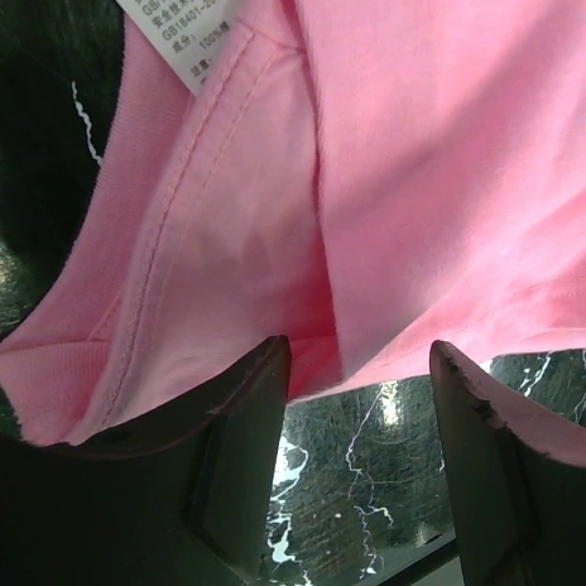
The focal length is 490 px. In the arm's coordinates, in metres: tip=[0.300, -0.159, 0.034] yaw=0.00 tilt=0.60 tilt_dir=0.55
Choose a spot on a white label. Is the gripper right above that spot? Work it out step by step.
White label: at (185, 17)
Where the gripper would land: (359, 351)
Gap right in the picture ≈ -0.032 m
Gap up in the picture ≈ 0.089 m
Picture right, in the arm's axes = (cos(yaw), sin(yaw)) = (cos(0.00), sin(0.00)) = (1.000, 0.000)
Picture up, in the arm's axes = (-sin(yaw), cos(yaw)) = (0.000, 1.000)
Move = gap right × picture right + gap up × picture up = -0.032 × (1.000, 0.000) + 0.089 × (0.000, 1.000) = (-0.032, 0.089) m
Target = tip + move = (0.300, -0.159) + (-0.032, 0.089) = (0.268, -0.070) m
Distance to move = √((-0.032)² + 0.089²) = 0.095 m
Lined up (within 0.02 m)? 0.095 ≥ 0.02, so no
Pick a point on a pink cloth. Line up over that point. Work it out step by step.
Pink cloth: at (404, 166)
Where the gripper would land: (359, 351)
Gap right in the picture ≈ 0.020 m
Gap up in the picture ≈ 0.051 m
Picture right, in the arm's axes = (cos(yaw), sin(yaw)) = (cos(0.00), sin(0.00)) = (1.000, 0.000)
Picture up, in the arm's axes = (-sin(yaw), cos(yaw)) = (0.000, 1.000)
Move = gap right × picture right + gap up × picture up = 0.020 × (1.000, 0.000) + 0.051 × (0.000, 1.000) = (0.020, 0.051) m
Target = tip + move = (0.300, -0.159) + (0.020, 0.051) = (0.320, -0.108) m
Distance to move = √(0.020² + 0.051²) = 0.055 m
Lined up already (within 0.02 m)? 0.055 ≥ 0.02, so no
